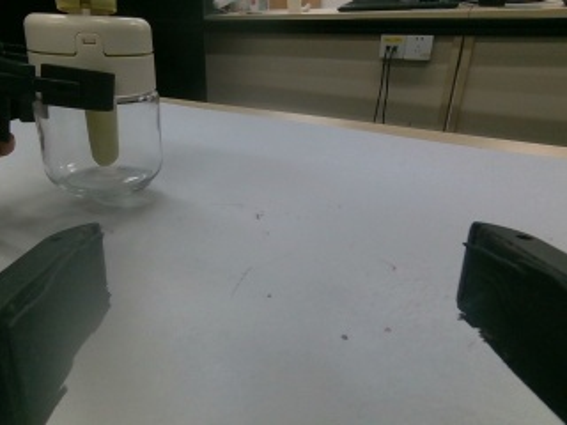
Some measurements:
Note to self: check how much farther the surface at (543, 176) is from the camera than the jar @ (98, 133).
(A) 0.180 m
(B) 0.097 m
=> B
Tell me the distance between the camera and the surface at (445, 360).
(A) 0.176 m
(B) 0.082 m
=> A
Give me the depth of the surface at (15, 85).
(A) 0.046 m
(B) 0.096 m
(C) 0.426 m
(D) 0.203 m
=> D
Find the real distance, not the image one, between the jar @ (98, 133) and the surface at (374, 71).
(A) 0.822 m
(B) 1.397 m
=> B
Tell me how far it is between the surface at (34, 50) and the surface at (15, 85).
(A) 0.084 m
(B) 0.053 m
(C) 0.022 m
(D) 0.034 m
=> D
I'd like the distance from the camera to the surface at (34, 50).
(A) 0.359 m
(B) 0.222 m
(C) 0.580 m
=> B
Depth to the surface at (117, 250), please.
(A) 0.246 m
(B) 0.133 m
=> A
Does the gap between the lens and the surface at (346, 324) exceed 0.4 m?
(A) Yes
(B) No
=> B
